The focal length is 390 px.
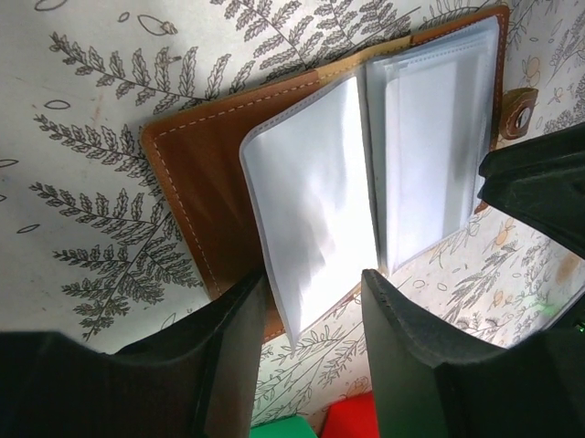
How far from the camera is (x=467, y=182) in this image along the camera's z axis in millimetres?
183

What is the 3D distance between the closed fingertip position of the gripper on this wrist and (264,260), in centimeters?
2.0

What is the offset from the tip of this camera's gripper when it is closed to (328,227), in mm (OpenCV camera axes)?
(6, -17, 6)

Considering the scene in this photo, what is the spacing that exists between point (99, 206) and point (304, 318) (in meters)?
0.091

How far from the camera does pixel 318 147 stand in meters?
0.139

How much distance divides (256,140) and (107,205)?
0.048 meters

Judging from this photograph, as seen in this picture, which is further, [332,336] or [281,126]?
[332,336]

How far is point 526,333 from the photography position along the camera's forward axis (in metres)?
0.349

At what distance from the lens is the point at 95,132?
0.360ft

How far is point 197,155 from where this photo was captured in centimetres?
12.3

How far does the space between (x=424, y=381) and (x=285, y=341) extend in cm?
13.1

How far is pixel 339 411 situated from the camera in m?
0.222

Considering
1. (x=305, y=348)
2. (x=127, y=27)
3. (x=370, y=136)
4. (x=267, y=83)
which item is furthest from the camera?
(x=305, y=348)

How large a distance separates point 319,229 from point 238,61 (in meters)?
0.067

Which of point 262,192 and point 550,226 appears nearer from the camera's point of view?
point 262,192

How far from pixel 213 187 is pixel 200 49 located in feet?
0.136

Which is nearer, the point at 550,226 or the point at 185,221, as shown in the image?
the point at 185,221

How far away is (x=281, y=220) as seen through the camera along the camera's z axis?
0.141 m

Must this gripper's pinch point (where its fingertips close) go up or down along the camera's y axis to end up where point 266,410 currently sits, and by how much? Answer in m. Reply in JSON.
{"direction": "down", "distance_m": 0.076}

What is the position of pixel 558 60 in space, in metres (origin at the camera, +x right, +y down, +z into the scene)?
(0.144, -0.086, 0.201)

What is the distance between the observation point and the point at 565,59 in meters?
0.204

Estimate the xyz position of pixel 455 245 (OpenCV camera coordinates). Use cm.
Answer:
(9.6, 1.5, 22.4)

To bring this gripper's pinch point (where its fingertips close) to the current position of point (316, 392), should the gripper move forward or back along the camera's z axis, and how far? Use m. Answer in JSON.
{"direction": "forward", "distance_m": 0.064}

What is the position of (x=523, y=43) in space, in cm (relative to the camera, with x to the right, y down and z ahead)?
(11.1, -8.5, 18.1)

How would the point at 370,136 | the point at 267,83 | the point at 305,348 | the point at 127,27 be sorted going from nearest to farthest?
the point at 127,27, the point at 267,83, the point at 370,136, the point at 305,348

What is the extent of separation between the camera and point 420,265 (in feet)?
0.702
